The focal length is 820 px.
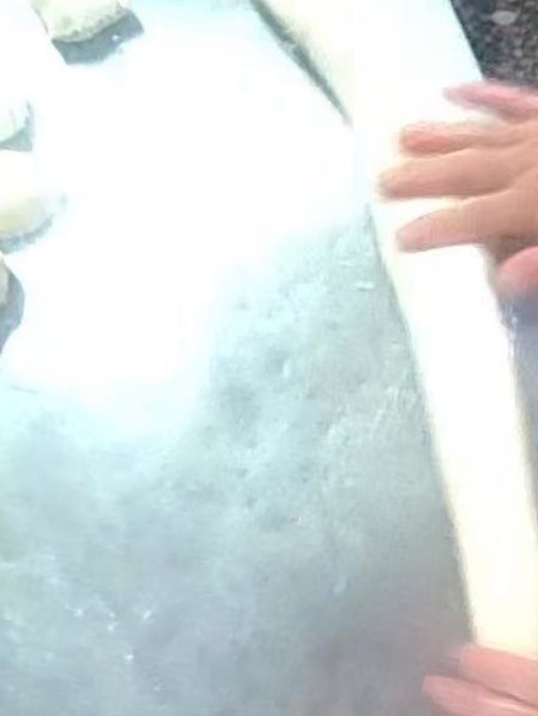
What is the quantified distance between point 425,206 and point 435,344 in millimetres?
78

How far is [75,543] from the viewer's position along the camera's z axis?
1.490ft

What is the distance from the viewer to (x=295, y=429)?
18.45 inches

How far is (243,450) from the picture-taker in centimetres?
46.7

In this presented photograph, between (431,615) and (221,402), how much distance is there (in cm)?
16.9

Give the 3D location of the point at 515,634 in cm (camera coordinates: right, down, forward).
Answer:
(12.3, 13.8, 38.7)

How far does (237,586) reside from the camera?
439 mm

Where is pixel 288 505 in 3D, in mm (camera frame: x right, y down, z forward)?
(11, 84, 454)

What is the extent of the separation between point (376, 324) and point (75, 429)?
18.4 cm

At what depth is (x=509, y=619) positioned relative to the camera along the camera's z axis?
0.391m

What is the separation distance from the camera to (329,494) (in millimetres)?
457

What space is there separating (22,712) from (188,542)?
12.9cm

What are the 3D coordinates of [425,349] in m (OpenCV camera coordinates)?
(0.087, -0.003, 0.456)

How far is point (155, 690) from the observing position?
0.426m

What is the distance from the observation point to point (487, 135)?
0.470 meters

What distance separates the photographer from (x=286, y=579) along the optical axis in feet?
1.437

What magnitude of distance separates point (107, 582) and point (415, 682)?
17.7 cm

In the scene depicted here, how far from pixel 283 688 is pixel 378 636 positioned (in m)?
0.059
